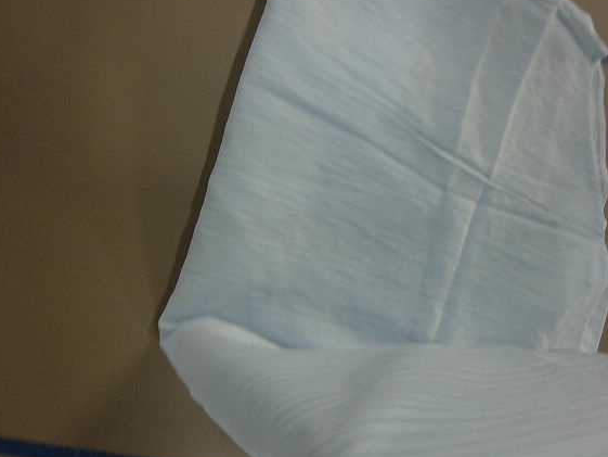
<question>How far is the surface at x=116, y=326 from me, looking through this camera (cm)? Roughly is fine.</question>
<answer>31 cm.</answer>
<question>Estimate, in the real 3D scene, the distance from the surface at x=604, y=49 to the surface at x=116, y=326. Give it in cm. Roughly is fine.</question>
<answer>45 cm.</answer>
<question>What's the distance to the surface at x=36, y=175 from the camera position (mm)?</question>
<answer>291 mm.</answer>
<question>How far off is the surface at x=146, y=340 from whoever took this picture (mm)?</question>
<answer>316 mm.</answer>
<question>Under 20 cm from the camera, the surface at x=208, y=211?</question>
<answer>No.</answer>
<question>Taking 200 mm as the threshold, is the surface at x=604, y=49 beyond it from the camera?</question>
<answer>Yes.</answer>
